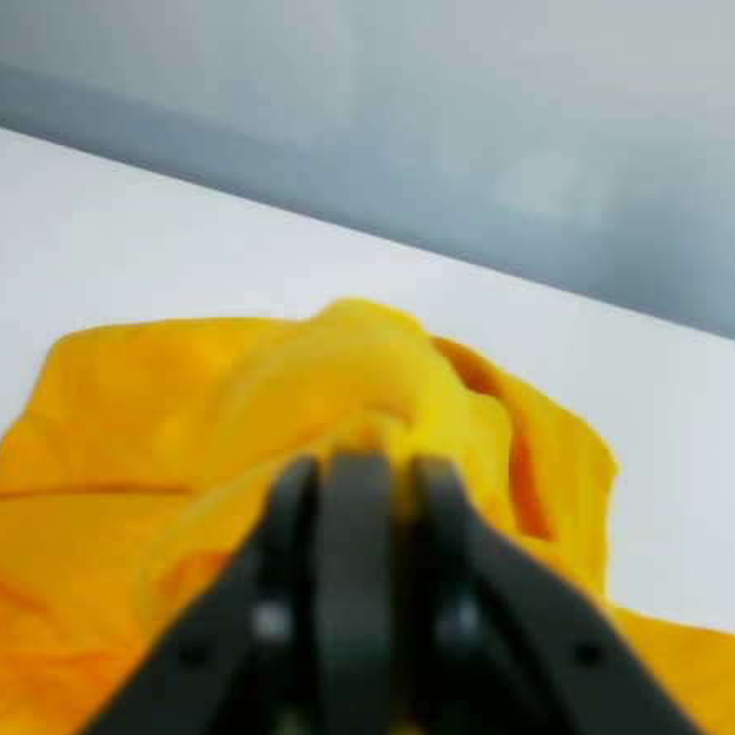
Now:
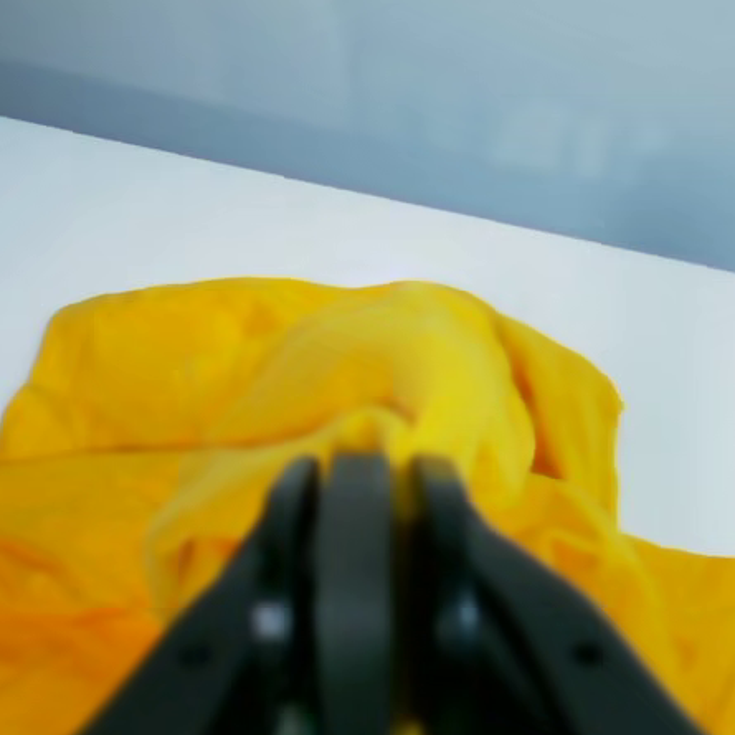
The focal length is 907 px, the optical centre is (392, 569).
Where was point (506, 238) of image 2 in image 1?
[508, 290]
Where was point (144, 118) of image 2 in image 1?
[153, 138]
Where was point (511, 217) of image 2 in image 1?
[514, 262]
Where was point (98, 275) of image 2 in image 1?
[99, 302]
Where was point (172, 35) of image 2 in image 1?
[186, 61]
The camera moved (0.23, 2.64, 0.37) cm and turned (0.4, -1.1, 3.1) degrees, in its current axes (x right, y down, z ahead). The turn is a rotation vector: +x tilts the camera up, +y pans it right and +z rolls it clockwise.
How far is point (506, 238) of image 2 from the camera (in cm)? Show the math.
In image 1: (508, 290)
Lens distortion: small
Without the rotation = (508, 290) rotated by (-0.4, 1.1, -3.1) degrees = (510, 290)
Shift in y = 290 - 238 = 52 px
Pixels from centre = 290 - 569 = -279 px
Depth = (focal length × move down - pixels from centre × move ahead) / shift = (907 × 2.64 - (-279) × 0.37) / 52 = (2394.48 - (-103.23)) / 52 = 2497.71 / 52 = 48.0 cm
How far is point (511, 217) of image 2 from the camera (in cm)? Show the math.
In image 1: (514, 262)
Lens distortion: small
Without the rotation = (514, 262) rotated by (-0.4, 1.1, -3.1) degrees = (515, 262)
Shift in y = 262 - 217 = 45 px
Pixels from centre = 262 - 569 = -307 px
Depth = (focal length × move down - pixels from centre × move ahead) / shift = (907 × 2.64 - (-307) × 0.37) / 45 = (2394.48 - (-113.59)) / 45 = 2508.07 / 45 = 55.7 cm
